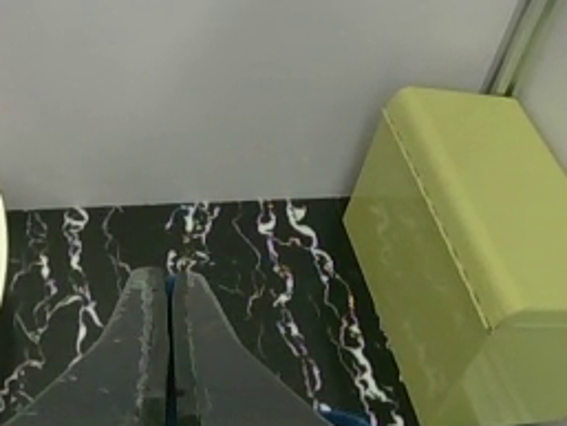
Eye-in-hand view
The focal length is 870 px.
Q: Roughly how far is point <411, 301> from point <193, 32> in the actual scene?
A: They're about 33.6 cm apart.
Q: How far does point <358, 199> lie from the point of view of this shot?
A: Approximately 97.8 cm.
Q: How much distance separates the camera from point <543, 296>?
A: Around 73.6 cm.
